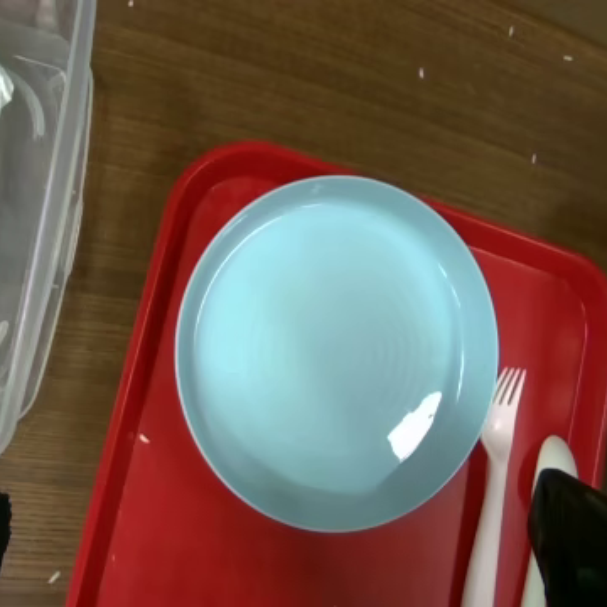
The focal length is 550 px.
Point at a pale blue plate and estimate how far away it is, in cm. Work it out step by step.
Position in the image: (338, 336)
Opposite edges: (336, 177), (336, 530)
Apparent size = 530 − 177 = 353 px
Physical size ≈ 18.5 cm
Distance from the camera = focal length × physical size / apparent size = 550 × 18.5 / 353 = 28.8 cm
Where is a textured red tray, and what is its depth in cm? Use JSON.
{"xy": [179, 547], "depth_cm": 27.6}
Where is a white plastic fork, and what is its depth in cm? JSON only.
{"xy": [506, 397], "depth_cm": 33.2}
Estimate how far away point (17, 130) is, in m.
0.26
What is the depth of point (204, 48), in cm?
29.5
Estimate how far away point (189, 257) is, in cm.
28.4
